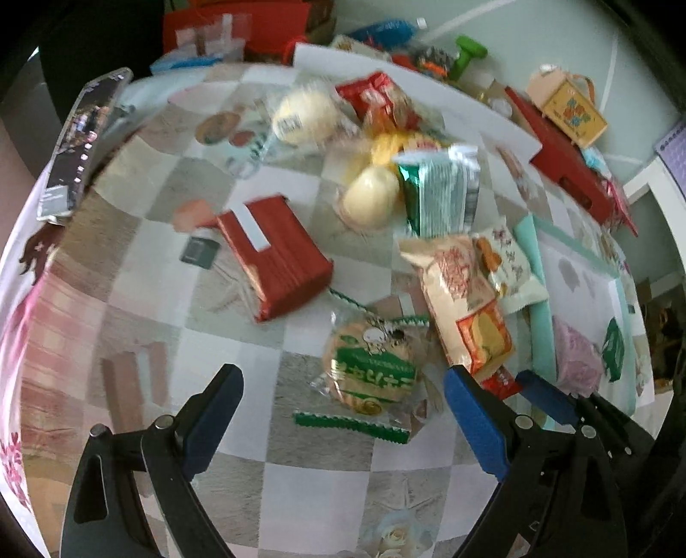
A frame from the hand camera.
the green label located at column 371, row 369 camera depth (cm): 13.1
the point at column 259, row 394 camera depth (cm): 13.4
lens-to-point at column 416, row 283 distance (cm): 18.0
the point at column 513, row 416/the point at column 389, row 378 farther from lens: point at column 389, row 378
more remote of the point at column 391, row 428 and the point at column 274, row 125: point at column 274, row 125
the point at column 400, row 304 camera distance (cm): 17.2
